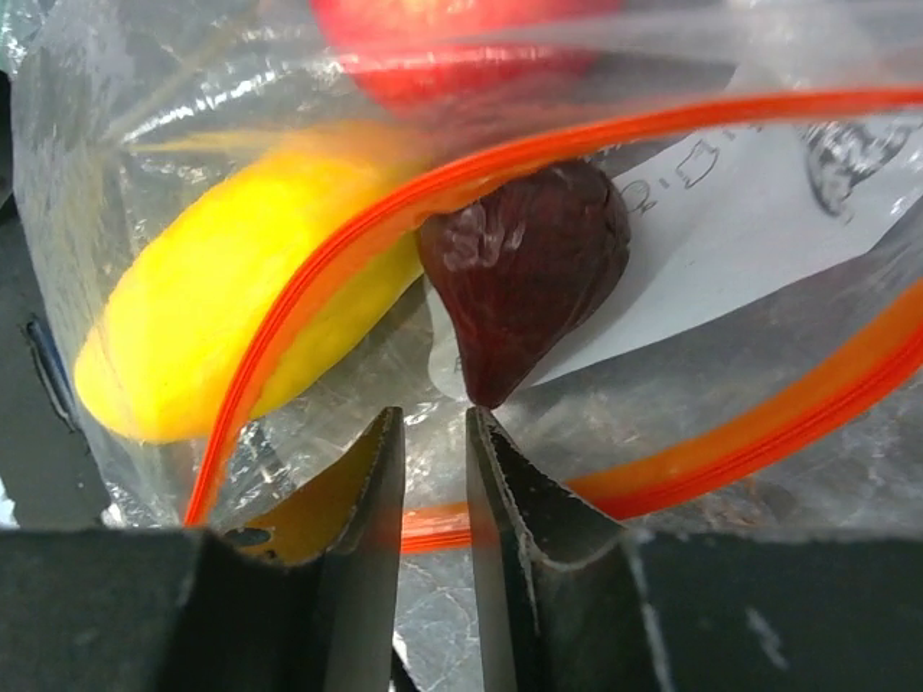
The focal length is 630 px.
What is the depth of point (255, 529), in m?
0.08
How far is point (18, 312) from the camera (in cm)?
27.5
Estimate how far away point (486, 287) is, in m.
0.14
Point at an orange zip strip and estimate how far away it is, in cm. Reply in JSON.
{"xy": [472, 176], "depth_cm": 13.7}
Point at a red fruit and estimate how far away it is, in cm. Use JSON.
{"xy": [522, 255], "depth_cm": 13.6}
